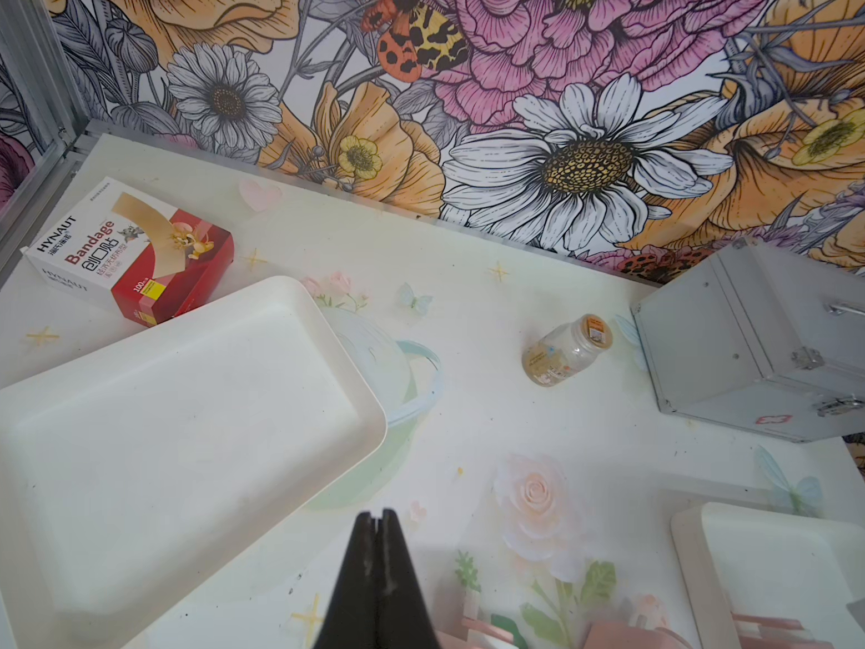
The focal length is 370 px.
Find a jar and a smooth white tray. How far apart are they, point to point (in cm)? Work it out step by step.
Jar: at (567, 350), depth ≈ 40.9 cm
Smooth white tray: at (763, 563), depth ≈ 43.3 cm
Gap in the image plane ≈ 33.4 cm
Depth gap = 43.3 − 40.9 = 2.4 cm
Straight-line distance = √(gap in the image plane² + depth gap²) = √(33.4² + 2.4²) = 33.5 cm
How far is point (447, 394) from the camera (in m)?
0.418
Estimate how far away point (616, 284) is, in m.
0.594
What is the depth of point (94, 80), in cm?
44.4
